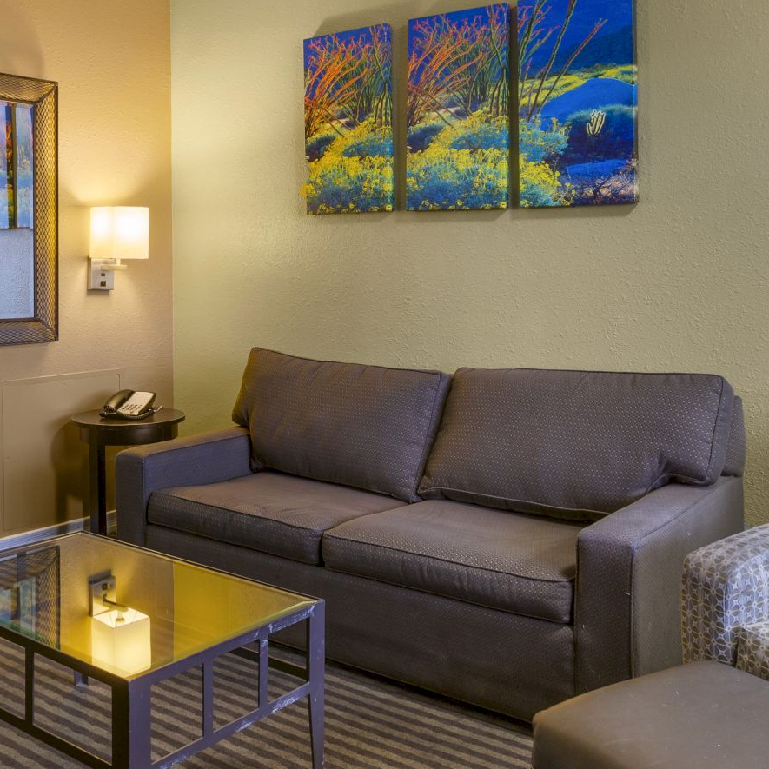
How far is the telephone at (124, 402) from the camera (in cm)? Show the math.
Edge pixels: (104, 404), (156, 407)
Real span parallel to the image plane ≈ 21.5 cm
Apparent span = √((156 - 104)² + (407 - 404)²) = 52 px
Focal length ≈ 1010 px
Depth = focal length · real span / apparent span = 1010 · 21.5 / 52 = 417.6 cm
